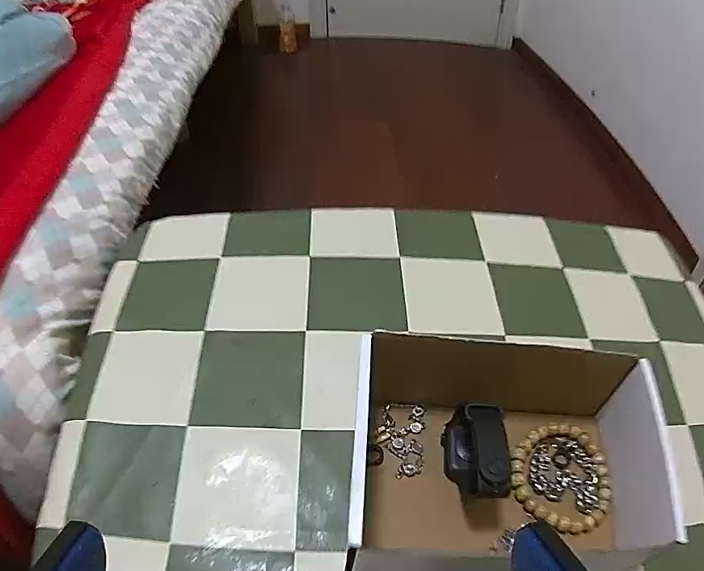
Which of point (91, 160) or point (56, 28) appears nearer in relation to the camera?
point (91, 160)

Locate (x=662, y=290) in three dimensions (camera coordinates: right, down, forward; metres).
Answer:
(0.310, -0.010, 0.428)

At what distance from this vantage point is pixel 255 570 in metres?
0.246

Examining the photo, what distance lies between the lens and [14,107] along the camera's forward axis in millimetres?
556

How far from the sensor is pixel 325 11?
80.38 inches

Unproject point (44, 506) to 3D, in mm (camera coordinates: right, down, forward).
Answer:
(-205, 140, 260)

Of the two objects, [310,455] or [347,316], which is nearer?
[310,455]

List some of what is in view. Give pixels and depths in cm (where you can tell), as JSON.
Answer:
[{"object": "wooden bead bracelet", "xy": [524, 459]}, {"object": "green-and-cream checked table", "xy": [254, 398], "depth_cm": 32.7}, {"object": "black watch", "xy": [478, 451], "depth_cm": 25.0}, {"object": "shallow cardboard box", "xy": [646, 455], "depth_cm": 25.1}, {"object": "silver chain", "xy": [565, 471]}]

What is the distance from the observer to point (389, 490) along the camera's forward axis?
284mm

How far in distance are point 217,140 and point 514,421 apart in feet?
4.399

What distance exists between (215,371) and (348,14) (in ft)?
7.159

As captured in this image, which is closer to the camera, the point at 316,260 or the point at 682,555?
the point at 682,555

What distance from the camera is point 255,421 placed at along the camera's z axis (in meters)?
0.315

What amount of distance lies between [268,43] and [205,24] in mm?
1214

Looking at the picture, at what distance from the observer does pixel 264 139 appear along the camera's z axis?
1.441 meters

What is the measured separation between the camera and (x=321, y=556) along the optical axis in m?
0.255

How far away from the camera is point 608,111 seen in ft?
4.877

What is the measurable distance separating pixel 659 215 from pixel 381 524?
4.466ft
